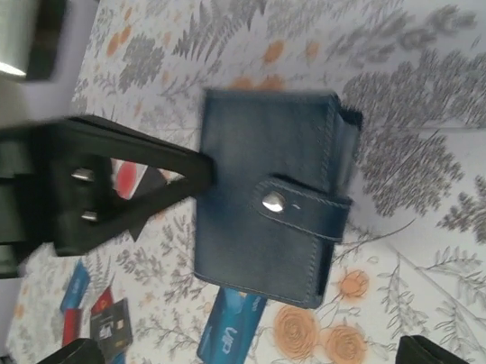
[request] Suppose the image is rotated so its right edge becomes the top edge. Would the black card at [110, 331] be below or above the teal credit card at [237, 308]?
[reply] Below
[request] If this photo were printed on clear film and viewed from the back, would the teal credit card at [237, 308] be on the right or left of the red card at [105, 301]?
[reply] Left
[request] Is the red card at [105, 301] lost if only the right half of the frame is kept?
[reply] Yes
